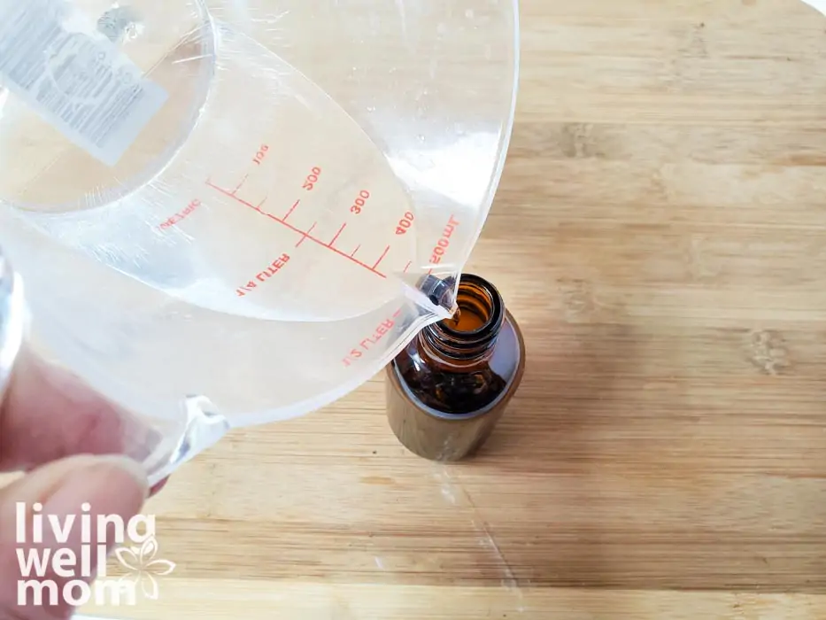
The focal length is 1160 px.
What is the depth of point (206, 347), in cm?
39.5
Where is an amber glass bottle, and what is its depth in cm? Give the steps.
Pixel: (457, 376)
Edges: (418, 454), (497, 291)
Apparent size = √((497 - 418)² + (454 - 291)²) = 181 px
Physical size ≈ 6.6 cm
Depth = focal length × physical size / apparent size = 1160 × 6.6 / 181 = 42.3 cm
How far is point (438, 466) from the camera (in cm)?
46.1
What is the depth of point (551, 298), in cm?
48.8
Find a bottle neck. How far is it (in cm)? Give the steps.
Pixel: (467, 325)
Edges: (439, 362), (495, 288)
Apparent size = √((495 - 439)² + (362 - 288)²) = 93 px
Physical size ≈ 3.2 cm
Depth = focal length × physical size / apparent size = 1160 × 3.2 / 93 = 39.9 cm
